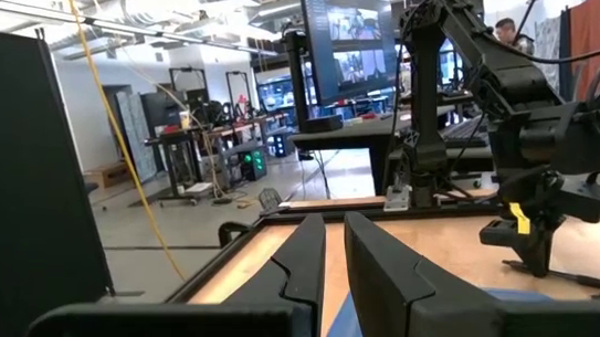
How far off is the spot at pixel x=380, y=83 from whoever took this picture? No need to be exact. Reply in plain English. 1.5 metres, roughly.
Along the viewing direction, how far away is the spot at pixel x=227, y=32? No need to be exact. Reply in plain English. 5.3 metres.
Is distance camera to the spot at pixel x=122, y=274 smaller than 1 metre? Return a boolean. false
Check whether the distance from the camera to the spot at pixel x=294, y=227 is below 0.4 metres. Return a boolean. false
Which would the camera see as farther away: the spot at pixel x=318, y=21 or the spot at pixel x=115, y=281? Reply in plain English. The spot at pixel x=115, y=281, I'd say.
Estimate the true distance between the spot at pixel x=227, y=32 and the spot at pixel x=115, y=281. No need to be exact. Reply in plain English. It's about 3.9 metres.
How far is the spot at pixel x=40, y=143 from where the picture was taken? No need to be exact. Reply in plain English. 2.0 metres, roughly.
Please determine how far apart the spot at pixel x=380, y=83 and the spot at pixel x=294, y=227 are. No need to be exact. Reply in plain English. About 0.9 metres, straight-line.
